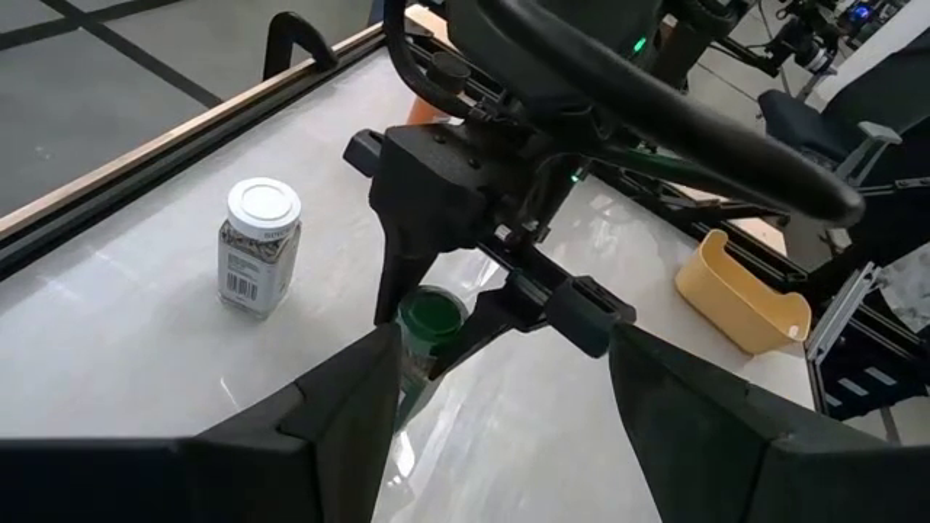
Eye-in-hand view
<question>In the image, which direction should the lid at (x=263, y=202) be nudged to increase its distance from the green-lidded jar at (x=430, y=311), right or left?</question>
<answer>Left.</answer>
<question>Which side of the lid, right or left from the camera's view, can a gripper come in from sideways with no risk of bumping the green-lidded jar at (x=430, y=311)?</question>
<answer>Left.</answer>
